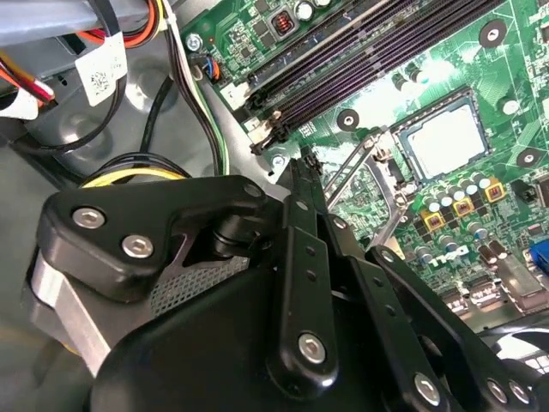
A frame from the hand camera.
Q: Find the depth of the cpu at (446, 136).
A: 17.7 cm
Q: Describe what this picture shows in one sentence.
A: A black robotic hand or gripper with metal bolts reaches over a green computer motherboard inside a metal case, with bundles of coloured cables at the upper left.
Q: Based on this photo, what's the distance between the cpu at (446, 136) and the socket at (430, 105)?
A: 1.9 cm
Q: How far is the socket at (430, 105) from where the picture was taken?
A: 17.4 cm
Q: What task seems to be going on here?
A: Working on a computer's motherboard, possibly at the CPU socket
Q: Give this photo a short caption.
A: Black gripper over a green motherboard
